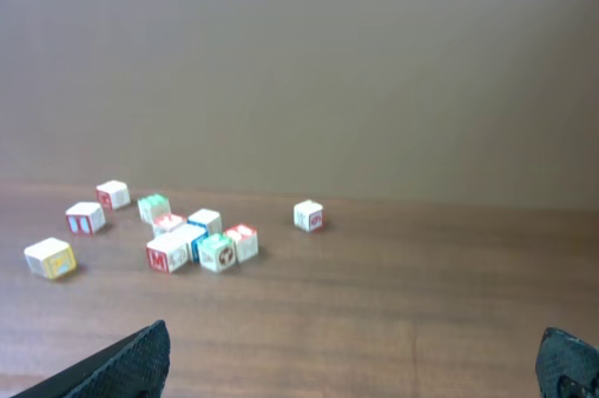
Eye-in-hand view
Asked which side of the yellow-sided cube at pixel [48, 254] the green-sided wooden cube at pixel [217, 246] is on, which answer would be a lie, right or left?
Options: left | right

left

After rotating this photo by 180 degrees, is the yellow-sided cube at pixel [48, 254] to the right or left of the green-sided wooden cube at pixel [217, 246]?
Options: left | right

right

